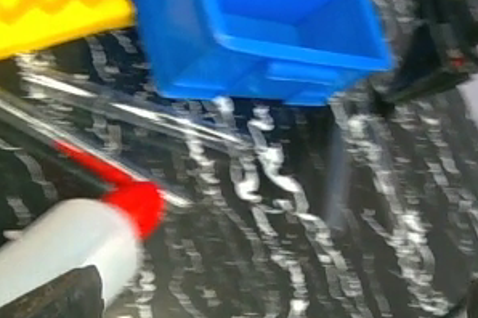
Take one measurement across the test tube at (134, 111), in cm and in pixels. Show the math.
Physical size ≈ 18.3 cm
Edge pixels: (22, 76), (250, 148)
Size in the image = √((250 − 22)² + (148 − 76)²) = 239 px
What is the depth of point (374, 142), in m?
0.64
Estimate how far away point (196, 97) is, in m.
0.48
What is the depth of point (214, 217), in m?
0.47
